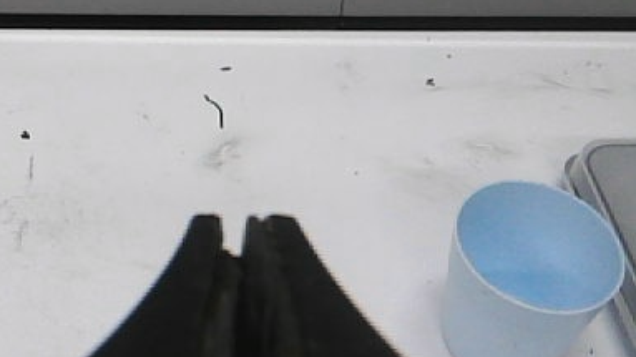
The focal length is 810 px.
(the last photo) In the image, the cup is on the right.
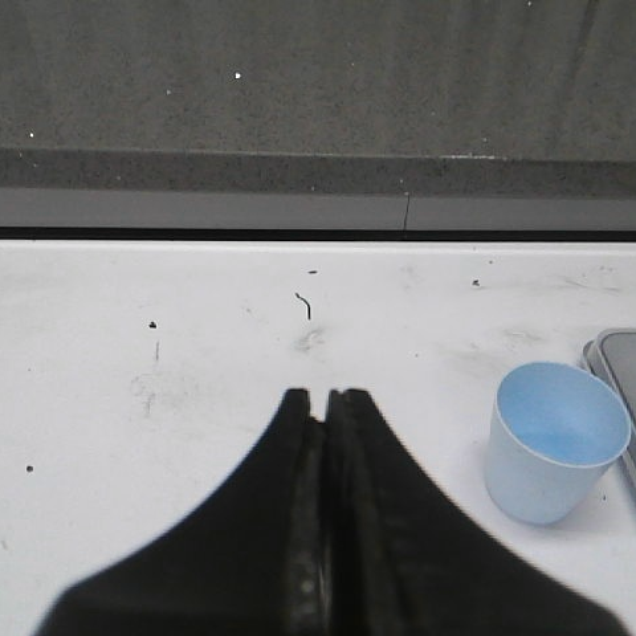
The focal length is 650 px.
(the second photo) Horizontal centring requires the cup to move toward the left.
